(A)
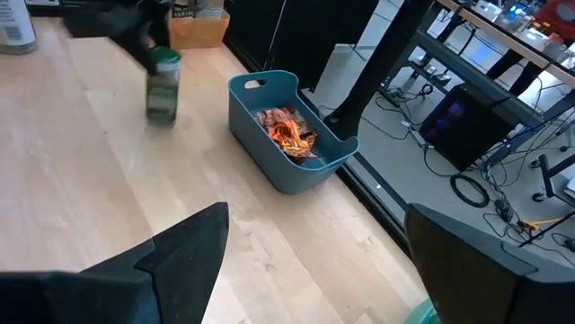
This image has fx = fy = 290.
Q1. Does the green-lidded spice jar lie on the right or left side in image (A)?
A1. left

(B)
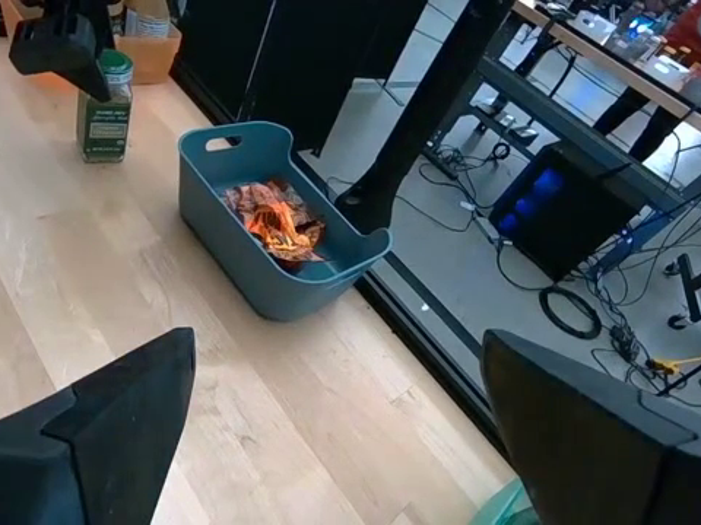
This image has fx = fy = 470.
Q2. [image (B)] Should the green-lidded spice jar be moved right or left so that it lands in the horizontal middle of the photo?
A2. right

